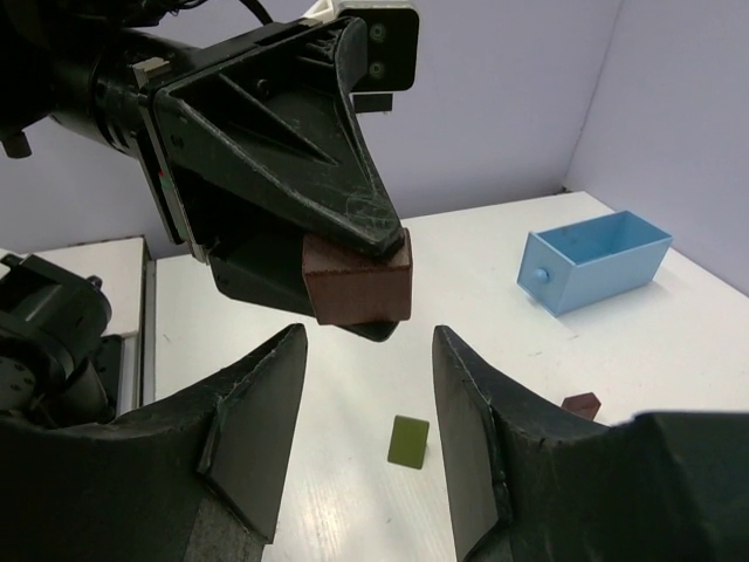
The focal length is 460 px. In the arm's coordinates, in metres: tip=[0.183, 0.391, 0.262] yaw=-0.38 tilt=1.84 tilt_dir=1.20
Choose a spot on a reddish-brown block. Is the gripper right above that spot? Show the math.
Reddish-brown block: at (357, 279)
Spot straight below the gripper: (366, 336)
Offset right in the image ≈ -0.001 m
Offset up in the image ≈ -0.007 m, ignoring height (the point only appears above the landing spot because of the viewpoint)
Image right, in the arm's axes = (cos(yaw), sin(yaw)) = (cos(-0.38), sin(-0.38)) = (0.929, -0.371)
Image up, in the arm's axes = (-sin(yaw), cos(yaw)) = (0.371, 0.929)
Move = offset right × image right + offset up × image up = -0.001 × (0.929, -0.371) + (-0.007) × (0.371, 0.929) = (-0.004, -0.006) m
New position = tip + move = (0.183, 0.391) + (-0.004, -0.006) = (0.179, 0.385) m
Distance to move = √((-0.004)² + (-0.006)²) = 0.007 m
Lined up (within 0.02 m)? 0.007 < 0.02, so yes
